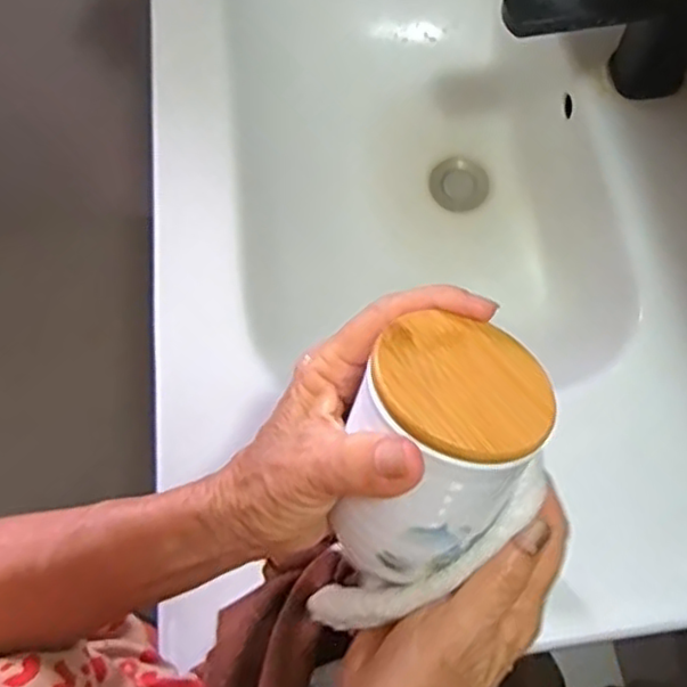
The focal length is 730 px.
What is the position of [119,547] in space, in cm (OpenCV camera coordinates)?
(-9.3, 8.2, 32.6)

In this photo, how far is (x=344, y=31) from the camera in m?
0.708

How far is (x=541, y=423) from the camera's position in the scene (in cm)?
26.4

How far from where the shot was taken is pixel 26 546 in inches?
13.33

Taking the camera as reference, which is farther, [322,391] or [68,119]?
[68,119]

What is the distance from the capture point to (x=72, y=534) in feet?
1.094

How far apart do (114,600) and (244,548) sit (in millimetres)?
65

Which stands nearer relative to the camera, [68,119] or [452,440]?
[452,440]

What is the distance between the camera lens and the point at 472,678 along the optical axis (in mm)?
288

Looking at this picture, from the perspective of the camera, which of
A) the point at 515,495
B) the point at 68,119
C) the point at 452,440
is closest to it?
the point at 452,440

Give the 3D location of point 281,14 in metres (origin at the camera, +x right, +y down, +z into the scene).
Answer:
(-0.060, -0.328, 0.692)

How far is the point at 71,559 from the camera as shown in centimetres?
32.9

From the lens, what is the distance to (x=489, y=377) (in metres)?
0.275

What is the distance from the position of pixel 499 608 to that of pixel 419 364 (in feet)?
0.323

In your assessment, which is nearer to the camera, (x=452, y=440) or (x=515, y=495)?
(x=452, y=440)

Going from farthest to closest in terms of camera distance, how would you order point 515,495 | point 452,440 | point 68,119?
1. point 68,119
2. point 515,495
3. point 452,440

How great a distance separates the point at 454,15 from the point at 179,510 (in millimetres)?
581

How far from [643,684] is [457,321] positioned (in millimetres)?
1054

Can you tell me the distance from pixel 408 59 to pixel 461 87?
0.062 m

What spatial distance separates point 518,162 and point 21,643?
21.42 inches

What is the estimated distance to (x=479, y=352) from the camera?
0.924 ft

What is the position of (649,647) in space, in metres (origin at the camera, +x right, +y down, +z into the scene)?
(0.475, 0.458, 1.188)

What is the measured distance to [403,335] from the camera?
278 mm
